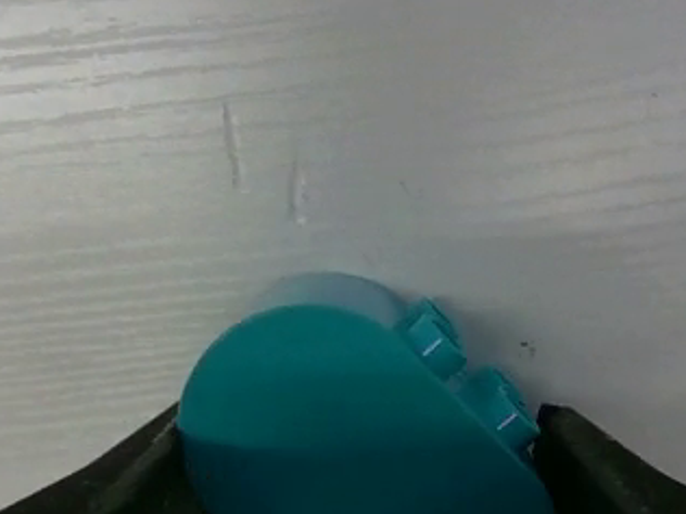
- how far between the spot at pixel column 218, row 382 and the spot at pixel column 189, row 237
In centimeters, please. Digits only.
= 3.6
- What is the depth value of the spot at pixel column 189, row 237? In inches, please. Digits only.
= 6.0
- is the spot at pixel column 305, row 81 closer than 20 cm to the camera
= yes
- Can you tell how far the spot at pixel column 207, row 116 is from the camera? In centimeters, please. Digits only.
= 14.9
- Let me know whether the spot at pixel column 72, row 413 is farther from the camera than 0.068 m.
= yes
